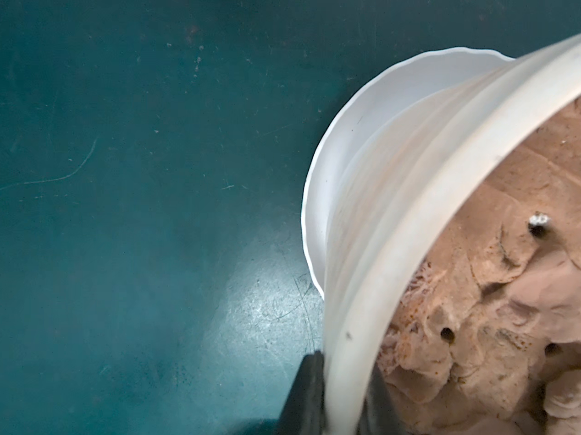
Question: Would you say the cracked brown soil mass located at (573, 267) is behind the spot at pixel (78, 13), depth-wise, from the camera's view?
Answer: no

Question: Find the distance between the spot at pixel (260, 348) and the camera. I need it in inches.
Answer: 10.4 in

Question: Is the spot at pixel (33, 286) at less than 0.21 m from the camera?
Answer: no

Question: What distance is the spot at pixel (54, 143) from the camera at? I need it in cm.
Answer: 24.1 cm

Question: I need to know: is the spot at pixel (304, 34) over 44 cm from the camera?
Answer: no

